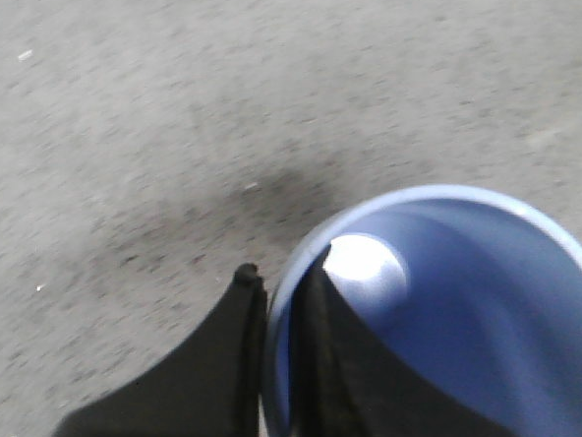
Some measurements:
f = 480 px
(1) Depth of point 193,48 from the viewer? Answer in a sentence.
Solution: The image puts point 193,48 at a depth of 26.2 cm.
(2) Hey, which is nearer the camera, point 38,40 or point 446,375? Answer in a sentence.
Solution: Of point 38,40 and point 446,375, the lower depth value goes to point 446,375.
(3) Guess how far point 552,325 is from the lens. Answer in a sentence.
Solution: Point 552,325 has a depth from the camera of 12.9 cm.
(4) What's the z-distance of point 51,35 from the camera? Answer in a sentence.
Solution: In this image, the depth of point 51,35 is roughly 25.9 cm.
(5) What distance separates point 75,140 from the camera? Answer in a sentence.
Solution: The distance between the camera and point 75,140 comes out to 25.3 cm.
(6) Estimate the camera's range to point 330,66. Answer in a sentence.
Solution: From the look of it, point 330,66 is 26.5 cm from the camera.
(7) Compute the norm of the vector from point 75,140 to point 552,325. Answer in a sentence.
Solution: The direct distance between point 75,140 and point 552,325 works out to 23.0 cm.
